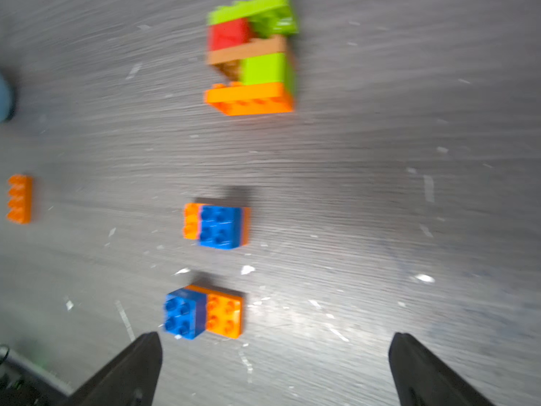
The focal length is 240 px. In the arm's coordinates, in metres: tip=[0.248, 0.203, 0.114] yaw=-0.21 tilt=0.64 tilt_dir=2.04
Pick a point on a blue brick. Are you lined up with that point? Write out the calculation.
Blue brick: pixel (185, 302)
Spot straight below the gripper: (339, 278)
Error right in the picture ~ -0.126 m
Error up in the picture ~ -0.027 m
Picture right, in the arm's axes = (cos(yaw), sin(yaw)) = (cos(-0.21), sin(-0.21)) = (0.978, -0.208)
Picture up, in the arm's axes = (-sin(yaw), cos(yaw)) = (0.208, 0.978)
Move = error right * picture right + error up * picture up = -0.126 * (0.978, -0.208) + (-0.027) * (0.208, 0.978) = (-0.129, 0.000) m
Goal = tip + move = (0.248, 0.203) + (-0.129, 0.000) = (0.119, 0.203) m
Length of the move = sqrt((-0.129)**2 + 0.000**2) = 0.129 m
Lined up (within 0.02 m)? 0.129 >= 0.02, so no
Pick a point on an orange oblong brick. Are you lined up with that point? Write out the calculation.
Orange oblong brick: pixel (224, 306)
Spot straight below the gripper: (339, 278)
Error right in the picture ~ -0.099 m
Error up in the picture ~ -0.031 m
Picture right, in the arm's axes = (cos(yaw), sin(yaw)) = (cos(-0.21), sin(-0.21)) = (0.978, -0.208)
Picture up, in the arm's axes = (-sin(yaw), cos(yaw)) = (0.208, 0.978)
Move = error right * picture right + error up * picture up = -0.099 * (0.978, -0.208) + (-0.031) * (0.208, 0.978) = (-0.103, -0.010) m
Goal = tip + move = (0.248, 0.203) + (-0.103, -0.010) = (0.145, 0.193) m
Length of the move = sqrt((-0.103)**2 + (-0.010)**2) = 0.103 m
Lined up (within 0.02 m)? 0.103 >= 0.02, so no
